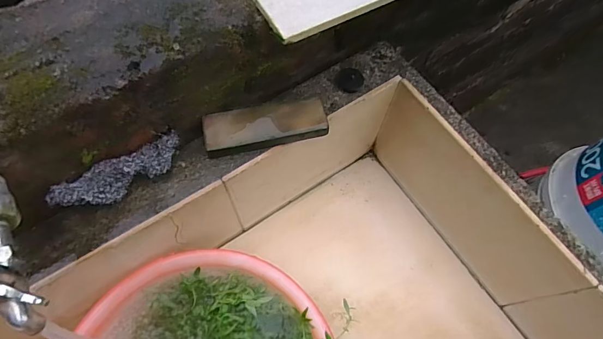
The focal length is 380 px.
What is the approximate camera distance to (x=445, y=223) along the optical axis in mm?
606

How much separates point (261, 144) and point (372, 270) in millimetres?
298

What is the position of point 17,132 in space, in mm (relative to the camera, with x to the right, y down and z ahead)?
(-253, -33, 340)

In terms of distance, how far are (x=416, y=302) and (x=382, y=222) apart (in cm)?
13.5

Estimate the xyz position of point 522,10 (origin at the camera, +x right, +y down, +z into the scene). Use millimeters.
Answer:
(479, -346, 831)

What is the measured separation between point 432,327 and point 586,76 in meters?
1.362

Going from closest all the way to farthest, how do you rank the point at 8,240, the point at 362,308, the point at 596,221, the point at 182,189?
the point at 8,240 < the point at 182,189 < the point at 362,308 < the point at 596,221

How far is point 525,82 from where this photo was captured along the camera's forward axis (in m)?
1.500

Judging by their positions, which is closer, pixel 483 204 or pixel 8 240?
pixel 8 240

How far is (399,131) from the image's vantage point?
593 millimetres

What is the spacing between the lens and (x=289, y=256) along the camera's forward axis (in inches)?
24.73

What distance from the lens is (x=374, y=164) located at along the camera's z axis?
679 millimetres

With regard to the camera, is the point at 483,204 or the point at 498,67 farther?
the point at 498,67

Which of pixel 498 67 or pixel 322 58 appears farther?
pixel 498 67

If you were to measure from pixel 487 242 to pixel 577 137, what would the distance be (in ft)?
3.415

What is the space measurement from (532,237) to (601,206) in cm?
30.7

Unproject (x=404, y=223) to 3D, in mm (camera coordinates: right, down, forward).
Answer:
(173, 90, 641)

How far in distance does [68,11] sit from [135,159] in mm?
166

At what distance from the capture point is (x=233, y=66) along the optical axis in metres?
0.433

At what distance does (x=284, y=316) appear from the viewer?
491mm

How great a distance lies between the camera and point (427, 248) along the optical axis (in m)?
0.626

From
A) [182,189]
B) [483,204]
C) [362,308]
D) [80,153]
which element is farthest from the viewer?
[362,308]

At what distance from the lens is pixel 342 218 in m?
0.646
